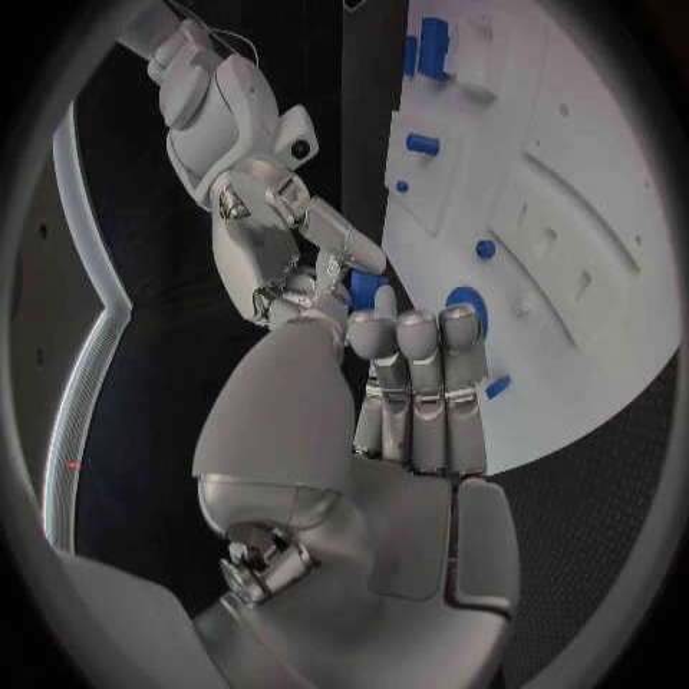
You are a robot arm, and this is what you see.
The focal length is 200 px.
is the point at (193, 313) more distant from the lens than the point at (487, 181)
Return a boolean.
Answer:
true
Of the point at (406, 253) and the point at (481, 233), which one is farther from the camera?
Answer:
the point at (406, 253)
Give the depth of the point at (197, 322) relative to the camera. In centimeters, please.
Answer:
100.2 centimeters
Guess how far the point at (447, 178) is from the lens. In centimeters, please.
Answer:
16.6 centimeters
